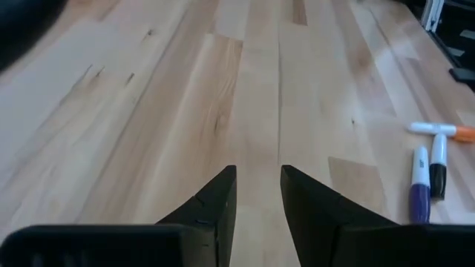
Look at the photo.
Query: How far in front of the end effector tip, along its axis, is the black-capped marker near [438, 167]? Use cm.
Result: about 9 centimetres
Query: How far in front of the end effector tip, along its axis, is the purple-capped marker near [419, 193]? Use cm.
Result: about 6 centimetres
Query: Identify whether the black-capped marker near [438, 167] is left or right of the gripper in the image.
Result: right
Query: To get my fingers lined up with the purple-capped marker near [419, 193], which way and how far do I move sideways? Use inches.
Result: 5 inches right
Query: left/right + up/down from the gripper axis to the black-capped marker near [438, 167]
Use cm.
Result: 16 centimetres right and 4 centimetres down
